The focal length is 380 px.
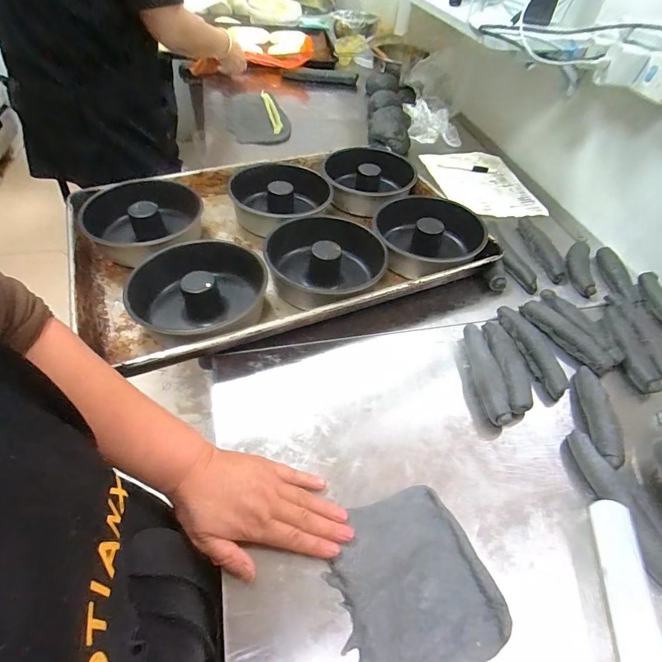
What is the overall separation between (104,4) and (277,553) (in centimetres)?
94.1

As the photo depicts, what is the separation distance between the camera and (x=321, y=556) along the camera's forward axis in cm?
34.6

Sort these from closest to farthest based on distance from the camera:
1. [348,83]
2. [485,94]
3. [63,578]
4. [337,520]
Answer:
[63,578]
[337,520]
[485,94]
[348,83]

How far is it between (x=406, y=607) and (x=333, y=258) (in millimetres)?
403

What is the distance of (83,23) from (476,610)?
3.403 ft

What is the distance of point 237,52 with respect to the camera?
3.320ft

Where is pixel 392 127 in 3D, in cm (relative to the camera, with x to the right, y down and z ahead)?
(13.8, -45.5, 85.7)

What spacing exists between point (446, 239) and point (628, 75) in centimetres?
35.7

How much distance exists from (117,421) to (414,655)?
30.8 centimetres

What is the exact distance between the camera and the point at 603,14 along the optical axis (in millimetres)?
744

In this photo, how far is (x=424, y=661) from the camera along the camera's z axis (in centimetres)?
30.8

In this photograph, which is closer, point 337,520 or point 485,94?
point 337,520

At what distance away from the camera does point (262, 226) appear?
62.7cm

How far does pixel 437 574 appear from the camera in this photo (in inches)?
13.69

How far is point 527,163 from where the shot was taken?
980 millimetres

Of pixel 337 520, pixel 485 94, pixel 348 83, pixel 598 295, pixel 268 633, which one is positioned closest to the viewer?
pixel 268 633

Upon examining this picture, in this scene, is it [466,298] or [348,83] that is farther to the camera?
[348,83]

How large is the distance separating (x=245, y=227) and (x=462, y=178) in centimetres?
49.5

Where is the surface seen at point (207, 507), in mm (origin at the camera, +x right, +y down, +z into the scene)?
(-107, 153, 334)

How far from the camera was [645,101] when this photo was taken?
58.0 centimetres

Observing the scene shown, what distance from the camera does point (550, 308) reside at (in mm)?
561

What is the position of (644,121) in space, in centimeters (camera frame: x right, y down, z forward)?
(50.0, -33.3, 61.1)

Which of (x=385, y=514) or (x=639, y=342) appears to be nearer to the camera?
(x=385, y=514)
